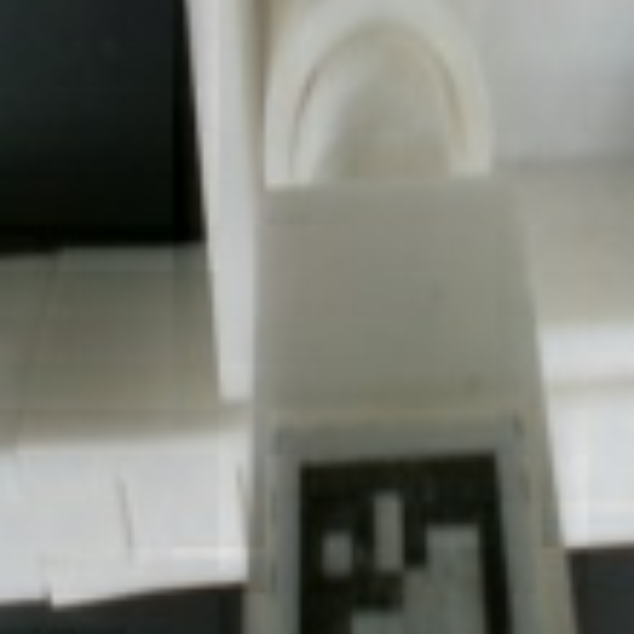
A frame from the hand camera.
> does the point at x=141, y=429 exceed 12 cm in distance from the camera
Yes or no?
Yes
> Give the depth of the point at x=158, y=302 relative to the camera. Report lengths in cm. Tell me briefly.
The camera is 16.8 cm from the point at x=158, y=302.
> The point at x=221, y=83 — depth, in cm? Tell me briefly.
Approximately 13.0 cm.
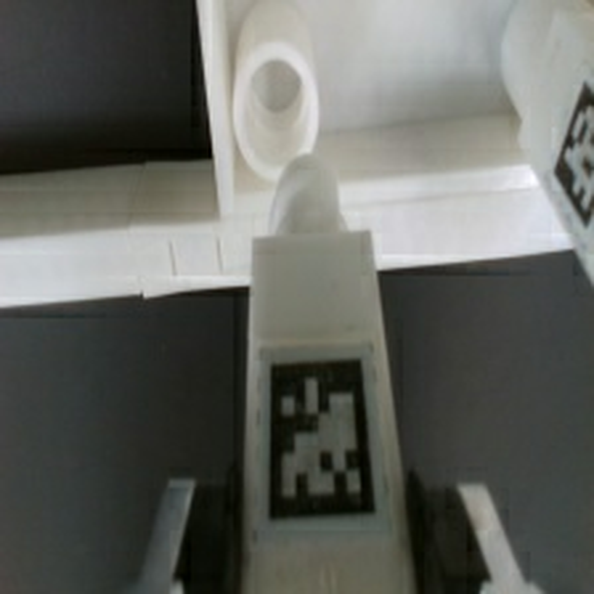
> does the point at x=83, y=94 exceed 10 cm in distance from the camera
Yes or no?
Yes
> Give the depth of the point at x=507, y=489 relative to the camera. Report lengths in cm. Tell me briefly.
The camera is 31.0 cm from the point at x=507, y=489.
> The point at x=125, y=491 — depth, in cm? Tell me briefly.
Approximately 28.7 cm.
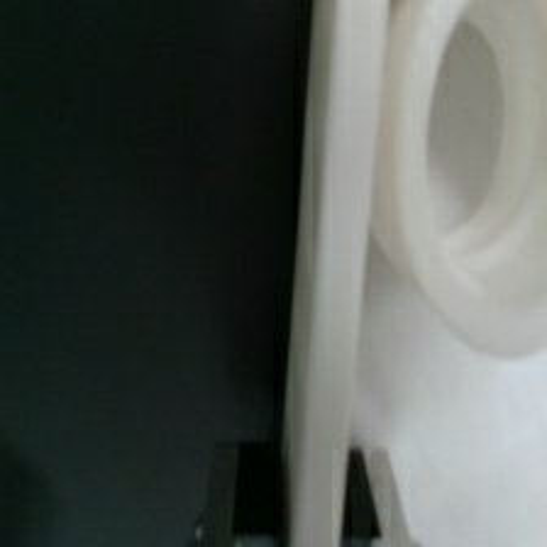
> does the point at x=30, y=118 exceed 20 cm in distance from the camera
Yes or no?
No
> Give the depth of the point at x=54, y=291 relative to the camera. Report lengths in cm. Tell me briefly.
The camera is 10.6 cm from the point at x=54, y=291.
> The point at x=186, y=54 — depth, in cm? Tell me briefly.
Approximately 9.8 cm.
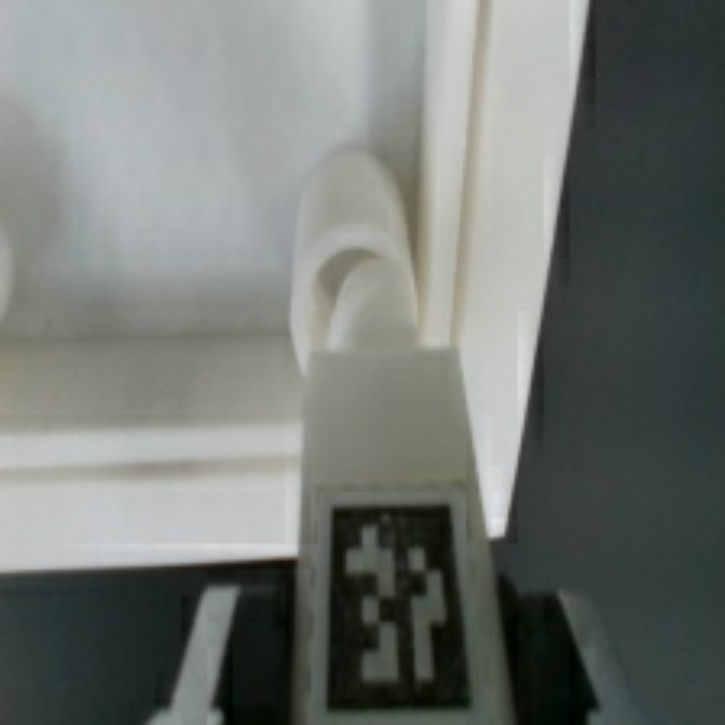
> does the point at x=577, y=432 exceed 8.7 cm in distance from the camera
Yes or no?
Yes
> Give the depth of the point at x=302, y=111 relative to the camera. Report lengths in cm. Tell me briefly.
The camera is 14.2 cm from the point at x=302, y=111.
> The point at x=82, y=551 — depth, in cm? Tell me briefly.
Approximately 15.4 cm.
